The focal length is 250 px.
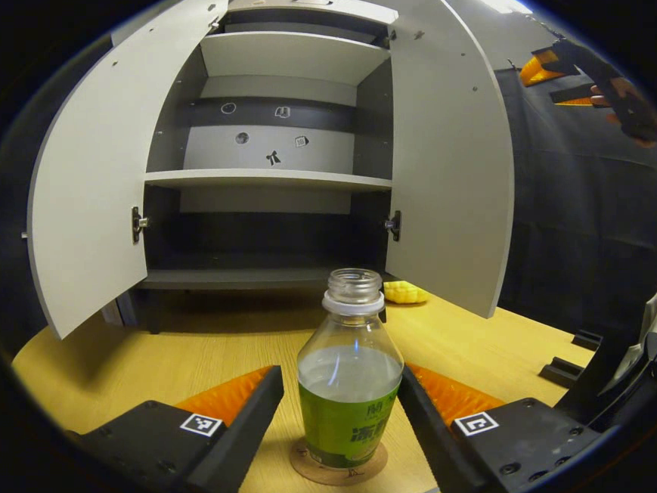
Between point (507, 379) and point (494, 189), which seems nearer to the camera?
point (494, 189)

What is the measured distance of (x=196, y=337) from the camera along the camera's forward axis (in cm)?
38.2

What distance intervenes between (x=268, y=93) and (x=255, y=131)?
0.16m

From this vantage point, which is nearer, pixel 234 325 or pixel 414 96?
pixel 414 96

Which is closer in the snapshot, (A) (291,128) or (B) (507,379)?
(B) (507,379)

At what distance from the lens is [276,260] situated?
0.53 m

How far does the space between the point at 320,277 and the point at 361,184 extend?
197 millimetres

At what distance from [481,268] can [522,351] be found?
29.6 cm

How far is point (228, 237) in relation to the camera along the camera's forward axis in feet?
1.98

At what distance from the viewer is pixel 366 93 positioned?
0.58 meters

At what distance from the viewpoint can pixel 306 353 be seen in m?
0.12

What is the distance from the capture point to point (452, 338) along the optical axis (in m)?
0.40

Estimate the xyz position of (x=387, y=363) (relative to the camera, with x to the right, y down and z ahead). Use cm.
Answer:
(3.1, 6.9, 11.0)

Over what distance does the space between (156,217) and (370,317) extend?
0.47m

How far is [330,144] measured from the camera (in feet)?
2.19

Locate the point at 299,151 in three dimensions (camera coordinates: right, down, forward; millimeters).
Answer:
(-87, -311, 647)

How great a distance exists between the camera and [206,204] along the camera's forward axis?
569mm
